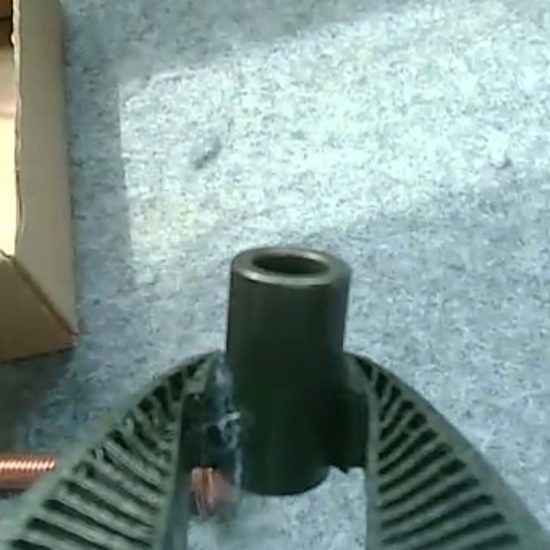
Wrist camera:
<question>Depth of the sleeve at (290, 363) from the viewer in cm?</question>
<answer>I'd say 11 cm.</answer>
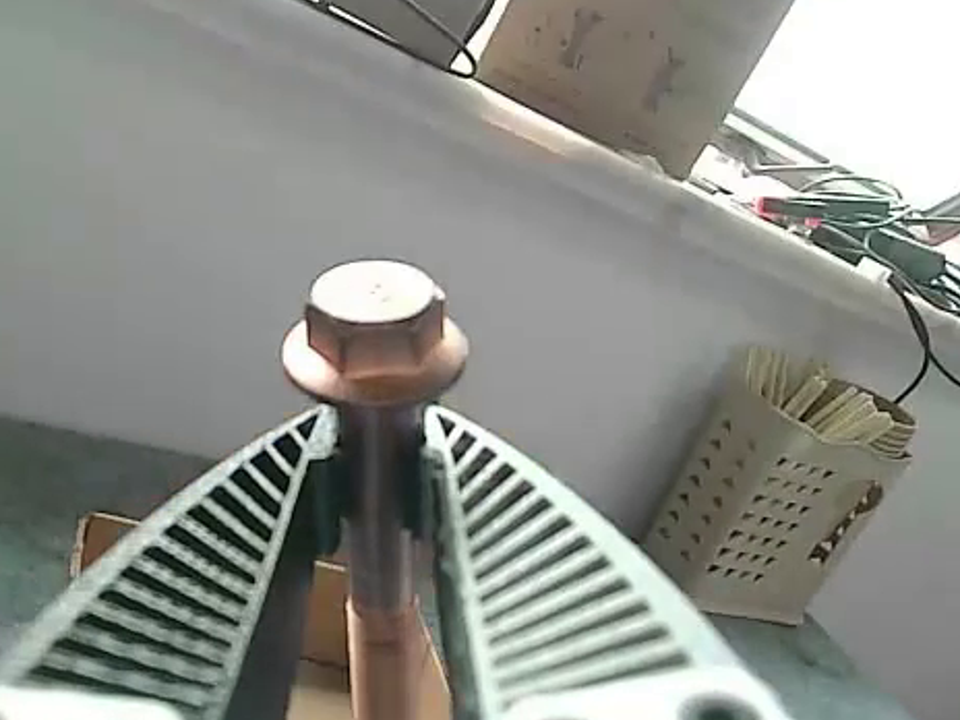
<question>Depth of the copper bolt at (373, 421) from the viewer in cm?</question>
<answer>I'd say 12 cm.</answer>
